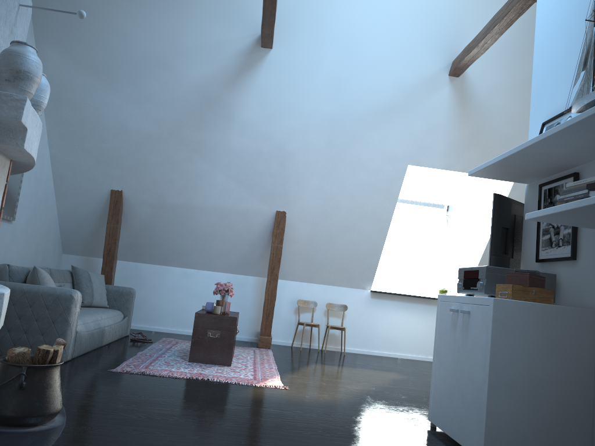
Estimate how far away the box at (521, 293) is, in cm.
309.9
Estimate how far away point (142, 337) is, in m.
6.18
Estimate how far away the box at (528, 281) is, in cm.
310.6
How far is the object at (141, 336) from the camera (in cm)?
637.4
